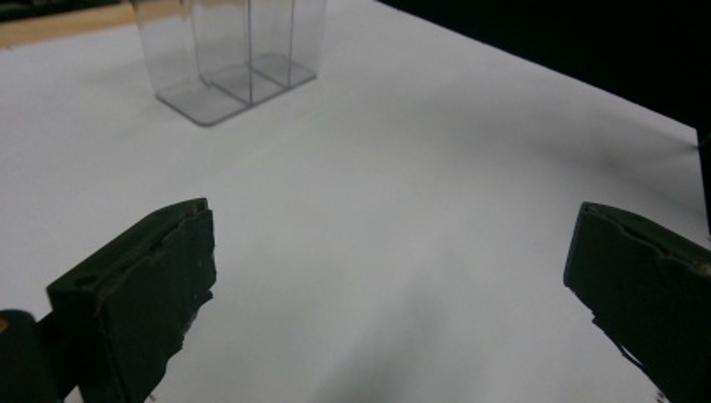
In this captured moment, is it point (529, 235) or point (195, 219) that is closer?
point (195, 219)

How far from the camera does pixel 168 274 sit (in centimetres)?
7.4

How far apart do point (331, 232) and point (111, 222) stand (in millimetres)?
112

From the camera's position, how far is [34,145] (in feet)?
0.696

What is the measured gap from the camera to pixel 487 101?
0.351 m

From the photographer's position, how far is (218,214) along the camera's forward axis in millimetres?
199

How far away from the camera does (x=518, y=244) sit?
0.729ft

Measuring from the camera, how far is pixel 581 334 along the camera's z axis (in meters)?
0.184

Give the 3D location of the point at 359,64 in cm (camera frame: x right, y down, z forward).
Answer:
(0.4, -13.6, 36.1)

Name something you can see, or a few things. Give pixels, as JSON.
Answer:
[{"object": "clear box", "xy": [225, 59]}]

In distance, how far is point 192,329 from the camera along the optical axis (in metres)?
0.153

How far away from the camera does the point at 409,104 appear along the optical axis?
321mm

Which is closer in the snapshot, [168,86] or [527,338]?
[527,338]

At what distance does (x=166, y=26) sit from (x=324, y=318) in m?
0.195

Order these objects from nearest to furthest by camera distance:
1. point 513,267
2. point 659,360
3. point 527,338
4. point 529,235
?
1. point 659,360
2. point 527,338
3. point 513,267
4. point 529,235

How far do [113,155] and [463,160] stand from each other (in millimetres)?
235

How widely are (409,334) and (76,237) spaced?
16.6cm

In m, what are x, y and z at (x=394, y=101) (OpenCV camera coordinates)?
(0.035, -0.088, 0.321)
